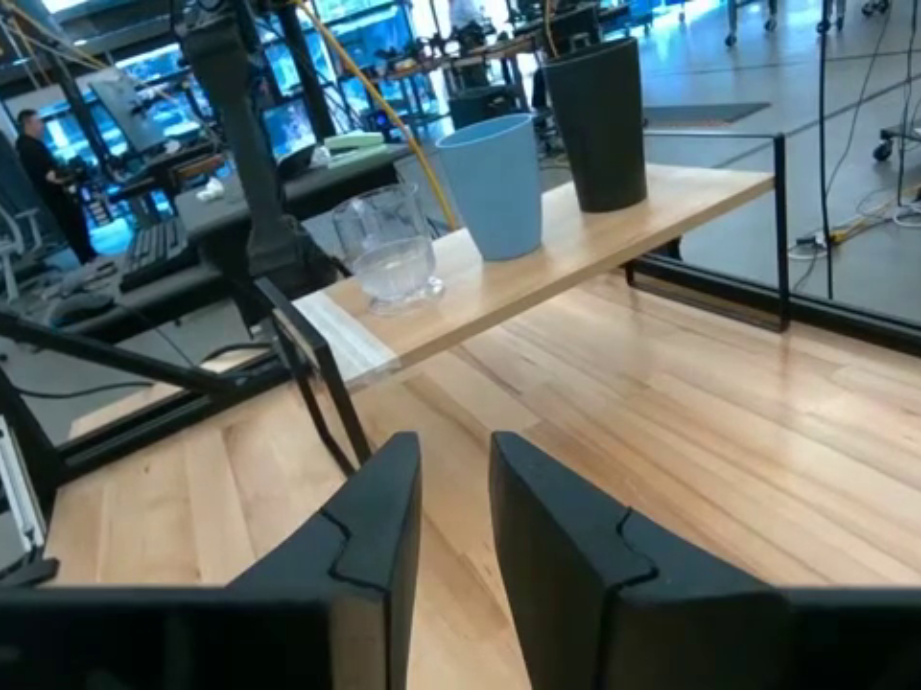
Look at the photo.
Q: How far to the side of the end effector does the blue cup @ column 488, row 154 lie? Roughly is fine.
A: Right by 5 cm.
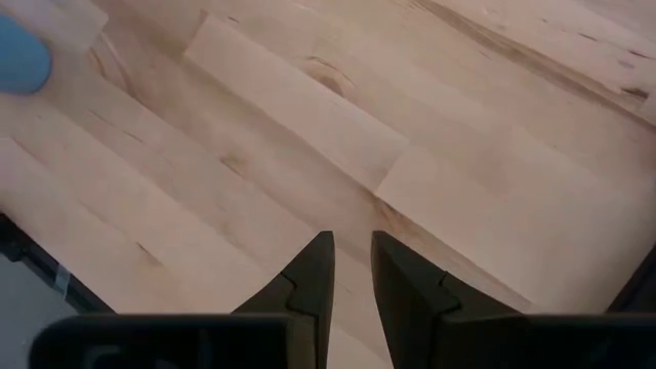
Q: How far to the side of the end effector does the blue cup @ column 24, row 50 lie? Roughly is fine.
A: Left by 25 cm.
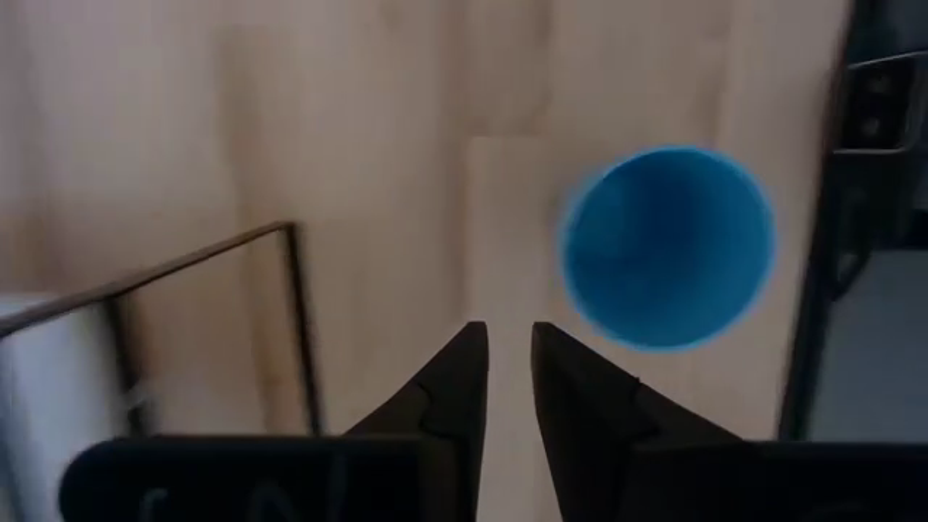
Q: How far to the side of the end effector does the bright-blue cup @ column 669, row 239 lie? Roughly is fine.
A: Right by 10 cm.
